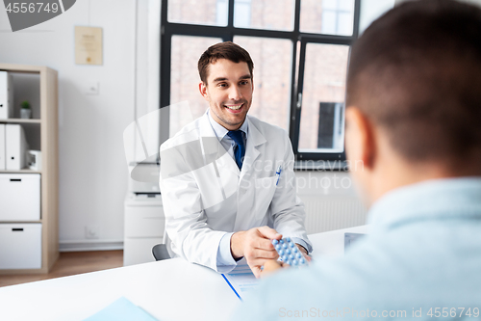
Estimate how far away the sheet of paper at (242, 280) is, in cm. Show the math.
Opposite edges: (222, 273), (241, 300)
True span ~ 10.0 cm
Span in the image = sqrt((241 - 222)**2 + (300 - 273)**2) = 33 px
Focal length ~ 350 px
Depth = focal length * true span / span in the image = 350 * 10.0 / 33 = 106.1 cm
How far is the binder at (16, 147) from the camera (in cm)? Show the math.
Opposite edges: (16, 124), (16, 169)
True span ~ 31.7 cm
Span in the image = 169 - 124 = 45 px
Depth = focal length * true span / span in the image = 350 * 31.7 / 45 = 246.6 cm
